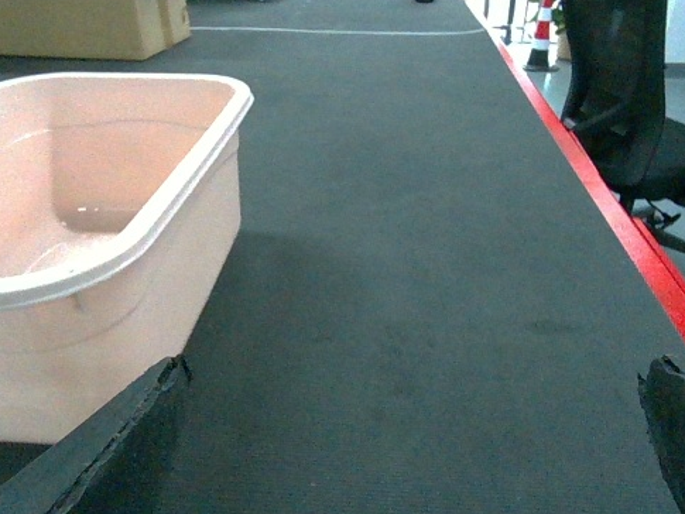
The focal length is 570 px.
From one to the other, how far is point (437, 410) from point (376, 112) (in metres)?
0.624

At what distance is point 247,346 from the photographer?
435 millimetres

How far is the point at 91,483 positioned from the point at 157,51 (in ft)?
4.261

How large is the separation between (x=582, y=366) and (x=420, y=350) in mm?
120

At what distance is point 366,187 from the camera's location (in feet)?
2.218

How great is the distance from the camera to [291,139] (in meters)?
0.810

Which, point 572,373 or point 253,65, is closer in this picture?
point 572,373

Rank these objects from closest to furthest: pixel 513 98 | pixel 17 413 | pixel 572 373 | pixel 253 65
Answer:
pixel 17 413
pixel 572 373
pixel 513 98
pixel 253 65

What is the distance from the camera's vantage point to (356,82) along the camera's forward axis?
3.427 feet

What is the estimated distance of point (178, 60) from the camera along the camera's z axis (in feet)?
3.883

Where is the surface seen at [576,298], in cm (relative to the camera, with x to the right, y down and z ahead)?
(20.3, 3.6, 48.3)

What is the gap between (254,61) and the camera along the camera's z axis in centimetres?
117.5

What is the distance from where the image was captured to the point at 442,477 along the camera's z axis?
338mm

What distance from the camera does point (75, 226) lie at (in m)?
0.563

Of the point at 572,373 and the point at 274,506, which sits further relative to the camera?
the point at 572,373

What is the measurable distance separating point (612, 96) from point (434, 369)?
58.13 inches

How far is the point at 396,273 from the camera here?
51.7cm

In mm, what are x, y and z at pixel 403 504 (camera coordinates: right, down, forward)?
(35, 142, 325)

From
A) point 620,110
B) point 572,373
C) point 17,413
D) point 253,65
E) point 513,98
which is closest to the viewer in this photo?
point 17,413

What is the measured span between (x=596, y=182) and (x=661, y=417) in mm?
657

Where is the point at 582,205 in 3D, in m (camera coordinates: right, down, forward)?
(0.274, -0.059, 0.634)

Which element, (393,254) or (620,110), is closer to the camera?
(393,254)

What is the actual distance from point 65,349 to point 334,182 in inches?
17.52
